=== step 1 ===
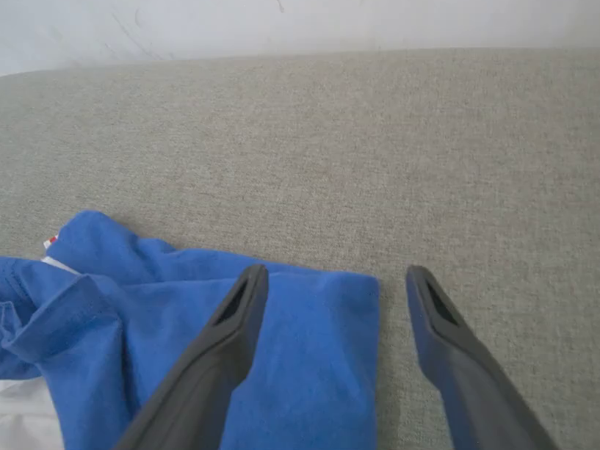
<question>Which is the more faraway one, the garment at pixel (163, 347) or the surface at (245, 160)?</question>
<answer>surface at (245, 160)</answer>
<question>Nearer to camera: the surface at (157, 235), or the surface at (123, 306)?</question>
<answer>surface at (123, 306)</answer>
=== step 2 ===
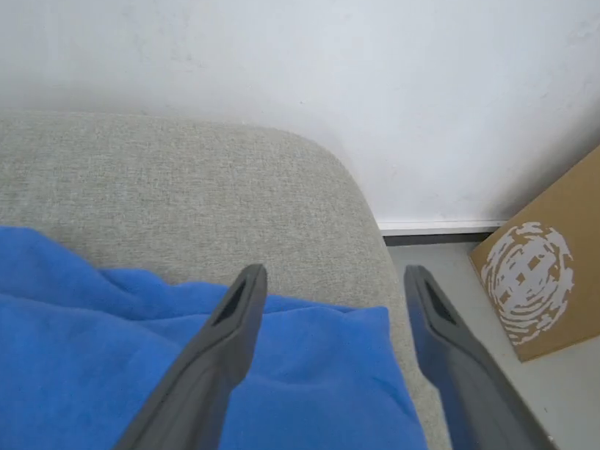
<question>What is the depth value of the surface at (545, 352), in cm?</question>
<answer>57.7</answer>
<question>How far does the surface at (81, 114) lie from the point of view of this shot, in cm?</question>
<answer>27.5</answer>
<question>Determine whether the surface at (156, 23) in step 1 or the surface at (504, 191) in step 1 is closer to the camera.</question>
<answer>surface at (504, 191) in step 1</answer>
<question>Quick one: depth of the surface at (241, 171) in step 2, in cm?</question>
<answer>27.5</answer>
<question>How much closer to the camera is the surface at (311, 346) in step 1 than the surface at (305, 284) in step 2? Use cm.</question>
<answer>5.2</answer>
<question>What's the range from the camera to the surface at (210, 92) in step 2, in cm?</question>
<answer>38.2</answer>
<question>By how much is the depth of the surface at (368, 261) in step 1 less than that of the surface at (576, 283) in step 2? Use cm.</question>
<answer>30.9</answer>
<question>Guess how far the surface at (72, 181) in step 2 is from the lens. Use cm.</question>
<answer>23.0</answer>
